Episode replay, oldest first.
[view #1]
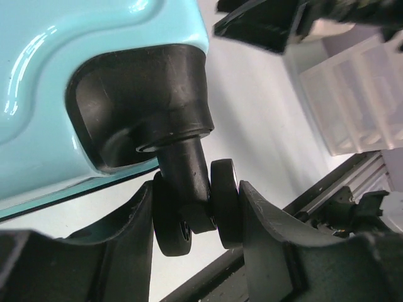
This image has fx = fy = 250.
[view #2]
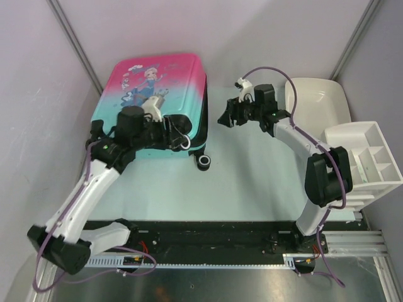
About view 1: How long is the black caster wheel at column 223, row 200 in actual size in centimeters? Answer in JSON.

{"answer_cm": 5.0}

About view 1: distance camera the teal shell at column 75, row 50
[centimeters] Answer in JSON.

{"answer_cm": 10.5}

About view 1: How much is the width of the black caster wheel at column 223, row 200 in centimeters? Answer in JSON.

{"answer_cm": 1.6}

